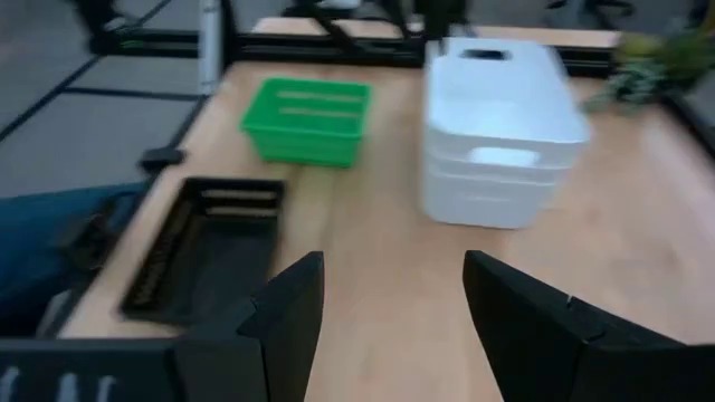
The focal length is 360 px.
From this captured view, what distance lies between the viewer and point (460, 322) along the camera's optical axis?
0.33m

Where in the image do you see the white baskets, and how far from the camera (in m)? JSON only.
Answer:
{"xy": [499, 127], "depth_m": 0.314}

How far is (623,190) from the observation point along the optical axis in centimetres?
43.4

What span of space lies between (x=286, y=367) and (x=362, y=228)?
33.2 cm

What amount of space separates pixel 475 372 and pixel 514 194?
6.48 inches

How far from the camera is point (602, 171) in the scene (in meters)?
0.46

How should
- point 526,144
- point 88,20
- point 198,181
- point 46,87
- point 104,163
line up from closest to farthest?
point 526,144 < point 198,181 < point 88,20 < point 104,163 < point 46,87

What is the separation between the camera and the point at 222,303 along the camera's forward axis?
1.114 ft

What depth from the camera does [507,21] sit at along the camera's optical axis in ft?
8.09

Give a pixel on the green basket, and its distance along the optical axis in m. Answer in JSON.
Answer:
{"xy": [306, 118], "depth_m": 0.519}

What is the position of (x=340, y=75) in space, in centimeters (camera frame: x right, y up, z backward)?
(-3.2, 21.4, -60.8)

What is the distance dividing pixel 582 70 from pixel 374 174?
418mm

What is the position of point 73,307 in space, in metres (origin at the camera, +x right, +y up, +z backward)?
(-0.274, -0.101, -0.343)

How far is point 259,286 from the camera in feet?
1.16

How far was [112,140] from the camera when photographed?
5.791 feet

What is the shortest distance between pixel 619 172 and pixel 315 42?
514 mm

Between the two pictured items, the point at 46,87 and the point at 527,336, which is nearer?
the point at 527,336

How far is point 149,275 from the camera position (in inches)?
12.34

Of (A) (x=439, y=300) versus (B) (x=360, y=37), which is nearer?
(A) (x=439, y=300)
